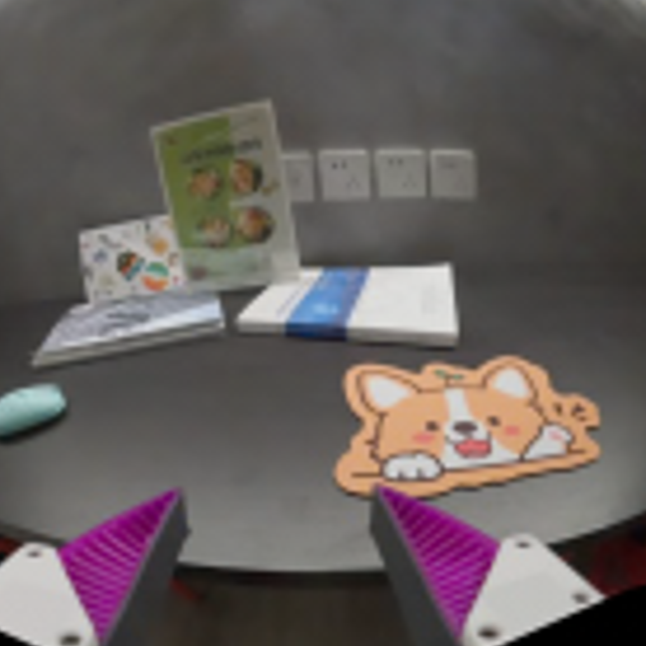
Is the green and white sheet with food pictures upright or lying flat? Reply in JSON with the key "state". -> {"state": "upright"}
Determine the distance from the small pale green mouse at (30, 409) to the grey table at (212, 447). No need to be exact. Reply in plain English. -> Measured point to point, the small pale green mouse at (30, 409) and the grey table at (212, 447) are 22 centimeters apart.
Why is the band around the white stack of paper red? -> It isn't red; it's blue.
How far is the corgi-shaped mouse mat at (461, 423) located from point (554, 484)? No need to be exact. Reply in plain English. -> A straight line from the corgi-shaped mouse mat at (461, 423) to point (554, 484) would be 11 centimeters long.
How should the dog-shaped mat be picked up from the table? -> Slide it to the table's edge so one side overhangs, then grip that thin side and lift gently.
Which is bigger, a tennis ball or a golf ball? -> A tennis ball.
From the camera, how far is the grey table at (212, 447)? No need to be exact. Reply in plain English. -> The grey table at (212, 447) lies at roughly 35 centimeters from the camera.
